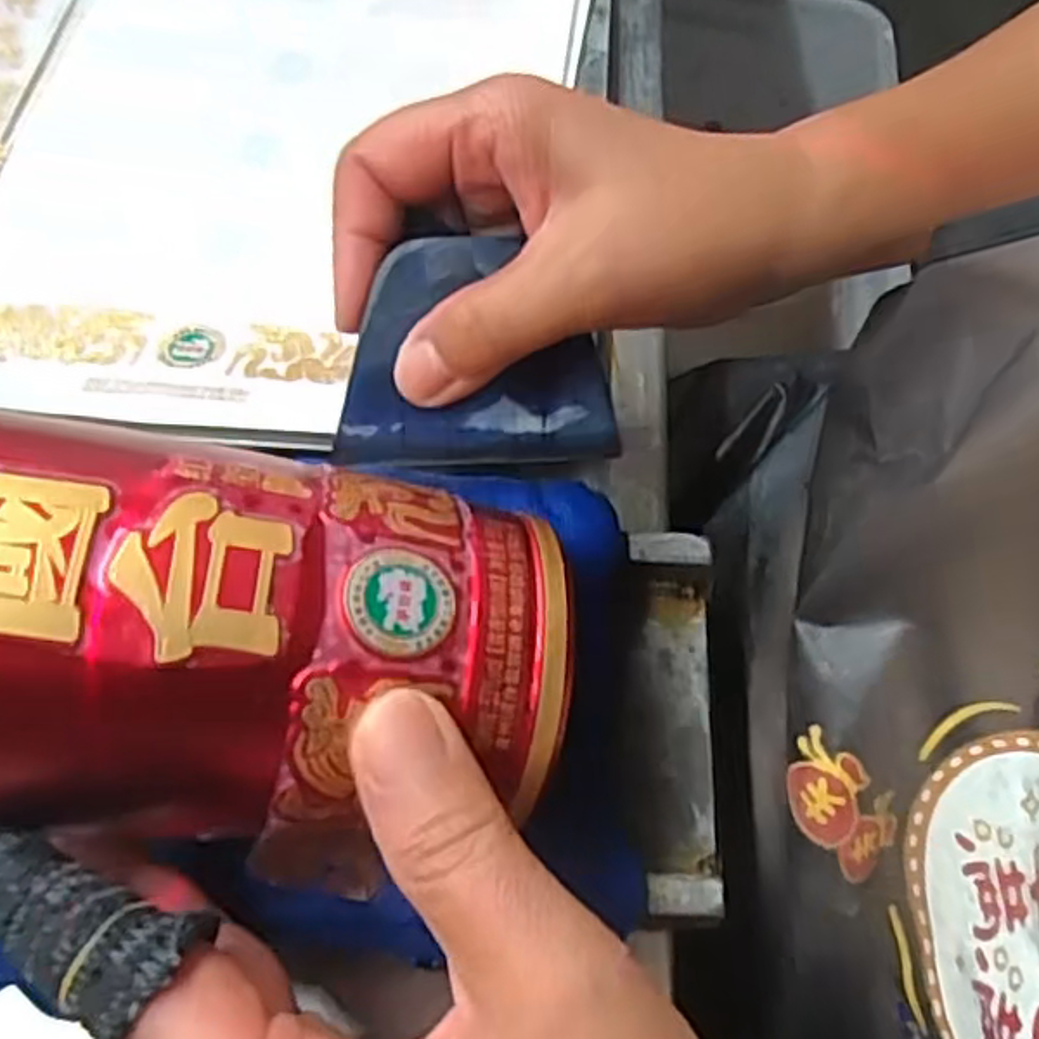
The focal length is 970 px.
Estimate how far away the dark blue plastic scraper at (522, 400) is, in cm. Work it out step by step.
Endpoints: (333, 441), (621, 441)
Physical span ≈ 7.7 cm
Span in pixels = 621 - 333 = 288 px
Depth = focal length * physical span / span in pixels = 970 * 7.7 / 288 = 25.9 cm
